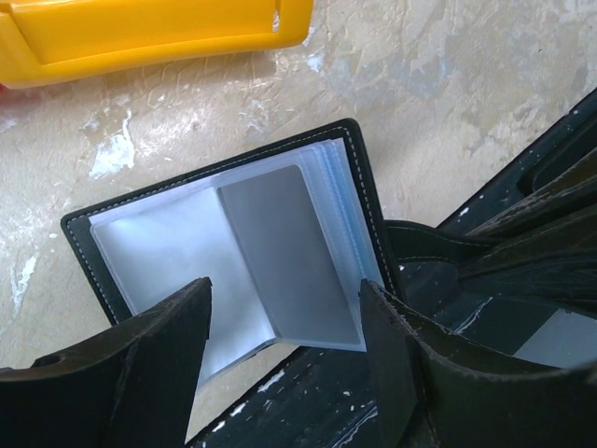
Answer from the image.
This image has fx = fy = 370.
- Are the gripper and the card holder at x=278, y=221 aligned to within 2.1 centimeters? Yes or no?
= yes
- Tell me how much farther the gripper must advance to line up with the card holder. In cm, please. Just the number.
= 2.8
